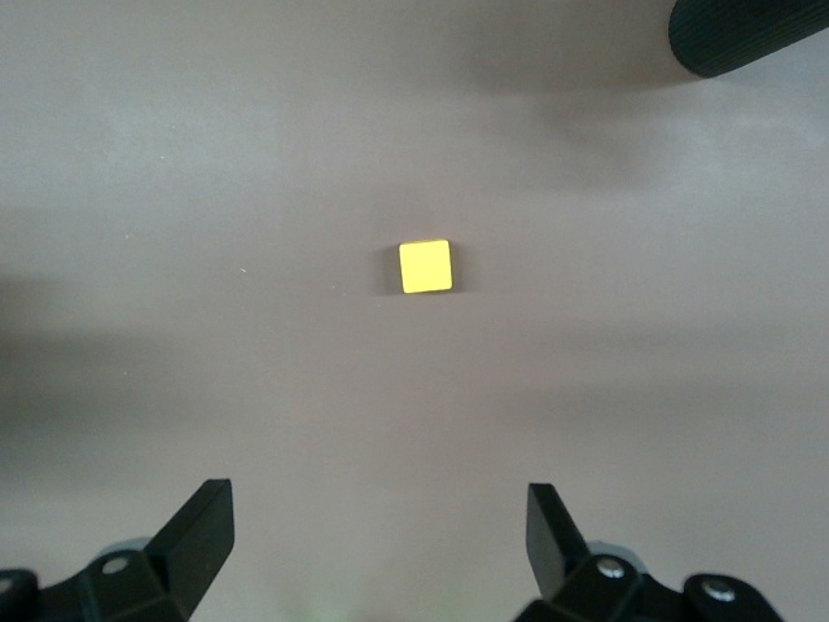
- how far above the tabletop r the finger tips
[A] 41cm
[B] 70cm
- A
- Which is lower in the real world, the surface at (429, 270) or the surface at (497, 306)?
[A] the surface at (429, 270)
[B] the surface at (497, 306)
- B
